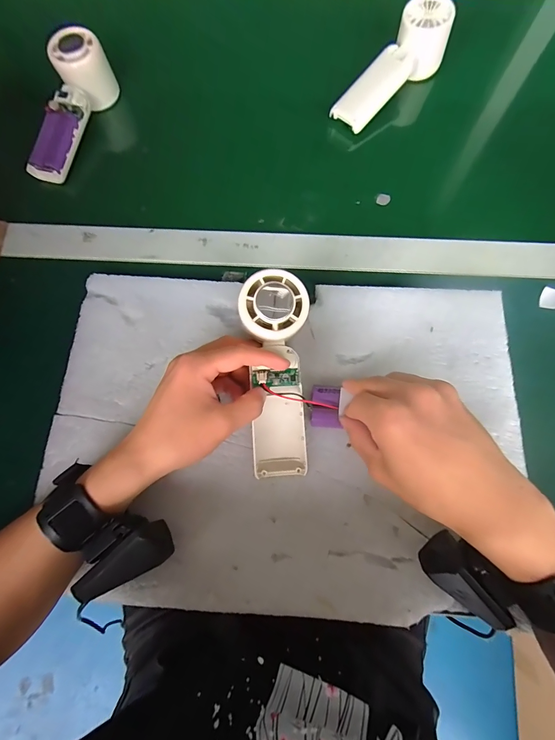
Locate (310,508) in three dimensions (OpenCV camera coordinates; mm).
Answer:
(27, 113, 285)

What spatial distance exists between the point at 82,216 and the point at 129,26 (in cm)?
24.6

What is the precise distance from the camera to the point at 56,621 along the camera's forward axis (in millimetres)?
924

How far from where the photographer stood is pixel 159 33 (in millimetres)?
458

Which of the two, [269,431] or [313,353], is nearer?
[269,431]

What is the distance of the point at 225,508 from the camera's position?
0.936 feet

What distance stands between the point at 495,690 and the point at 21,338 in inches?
55.03

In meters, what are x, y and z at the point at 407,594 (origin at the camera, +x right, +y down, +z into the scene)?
(0.099, 0.170, 0.265)

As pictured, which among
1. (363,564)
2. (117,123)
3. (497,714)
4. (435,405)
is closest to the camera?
(435,405)

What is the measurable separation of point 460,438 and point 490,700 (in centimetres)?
124.5

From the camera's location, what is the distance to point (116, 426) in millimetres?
307

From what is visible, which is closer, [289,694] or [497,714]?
[289,694]

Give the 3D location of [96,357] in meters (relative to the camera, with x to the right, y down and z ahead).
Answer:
(-0.166, -0.011, 0.320)

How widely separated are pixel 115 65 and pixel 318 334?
45.2 centimetres

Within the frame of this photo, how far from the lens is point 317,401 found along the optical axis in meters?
0.297

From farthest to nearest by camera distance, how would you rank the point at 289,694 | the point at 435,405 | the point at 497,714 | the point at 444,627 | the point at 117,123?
the point at 444,627, the point at 497,714, the point at 117,123, the point at 289,694, the point at 435,405

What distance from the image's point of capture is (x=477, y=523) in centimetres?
19.6

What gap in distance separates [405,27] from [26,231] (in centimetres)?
47.4

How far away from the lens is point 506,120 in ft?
1.914

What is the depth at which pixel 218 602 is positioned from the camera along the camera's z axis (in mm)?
268

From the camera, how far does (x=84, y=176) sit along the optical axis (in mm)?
426

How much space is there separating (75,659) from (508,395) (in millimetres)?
1208

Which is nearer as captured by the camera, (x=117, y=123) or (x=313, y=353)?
(x=313, y=353)
